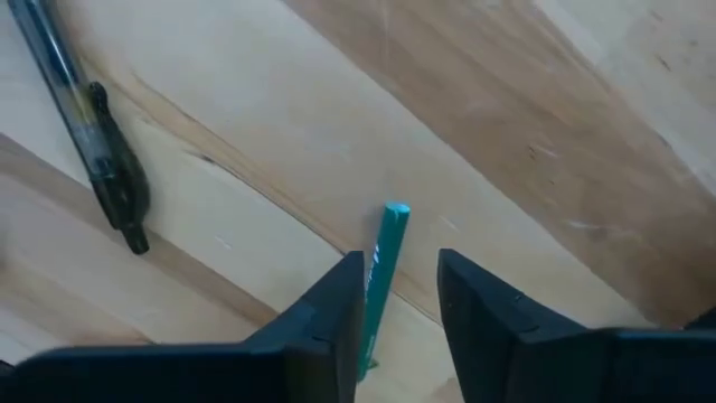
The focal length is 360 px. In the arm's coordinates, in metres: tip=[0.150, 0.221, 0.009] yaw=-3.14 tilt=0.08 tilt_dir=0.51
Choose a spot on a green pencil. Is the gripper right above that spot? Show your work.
Green pencil: pixel (385, 252)
Going straight down, the gripper lands at: (400, 237)
Offset right in the image ≈ -0.005 m
Offset up in the image ≈ -0.006 m
Image right, in the arm's axes = (cos(yaw), sin(yaw)) = (cos(-3.14), sin(-3.14)) = (-1.000, -0.002)
Image up, in the arm's axes = (-sin(yaw), cos(yaw)) = (0.002, -1.000)
Move = offset right × image right + offset up × image up = -0.005 × (-1.000, -0.002) + (-0.006) × (0.002, -1.000) = (0.005, 0.006) m
Target = tip + move = (0.150, 0.221) + (0.005, 0.006) = (0.155, 0.227) m
Length of the move = √(0.005² + 0.006²) = 0.008 m
Lined up (within 0.02 m)? 0.008 < 0.02, so yes
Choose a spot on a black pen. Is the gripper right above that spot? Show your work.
Black pen: pixel (106, 168)
Going straight down, the gripper lands at: (400, 237)
Offset right in the image ≈ -0.093 m
Offset up in the image ≈ 0.025 m
Image right, in the arm's axes = (cos(yaw), sin(yaw)) = (cos(-3.14), sin(-3.14)) = (-1.000, -0.002)
Image up, in the arm's axes = (-sin(yaw), cos(yaw)) = (0.002, -1.000)
Move = offset right × image right + offset up × image up = -0.093 × (-1.000, -0.002) + 0.025 × (0.002, -1.000) = (0.093, -0.025) m
Target = tip + move = (0.150, 0.221) + (0.093, -0.025) = (0.243, 0.196) m
Length of the move = √(0.093² + (-0.025)²) = 0.096 m
Lined up (within 0.02 m)? 0.096 ≥ 0.02, so no
